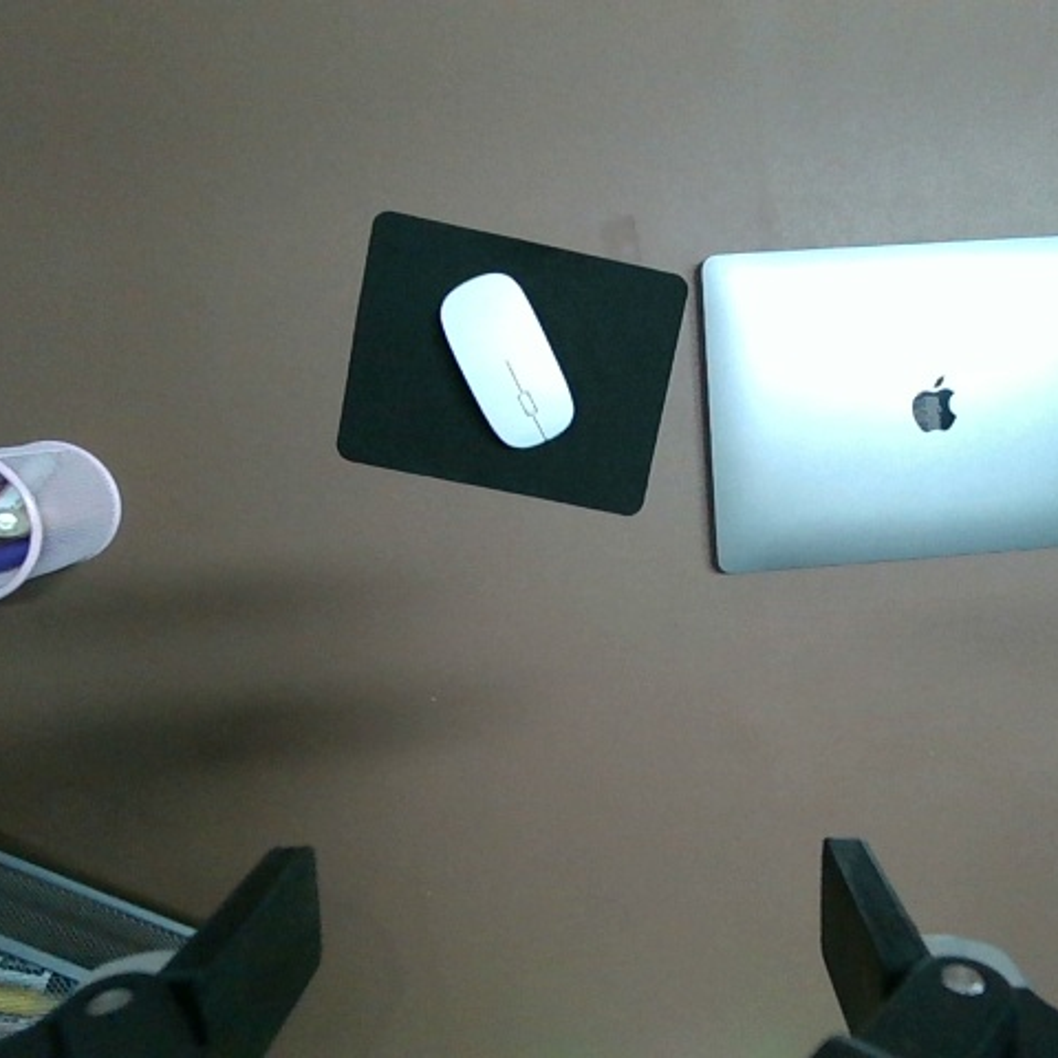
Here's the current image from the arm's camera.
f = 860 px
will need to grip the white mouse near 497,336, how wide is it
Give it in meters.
Best guess: 0.056 meters.
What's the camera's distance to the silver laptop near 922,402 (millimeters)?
That's 573 millimeters.
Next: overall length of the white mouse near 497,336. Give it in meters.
I'd say 0.111 meters.
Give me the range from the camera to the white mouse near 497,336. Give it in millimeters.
That's 539 millimeters.
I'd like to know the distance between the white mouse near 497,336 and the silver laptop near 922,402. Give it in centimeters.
approx 28.5 centimeters
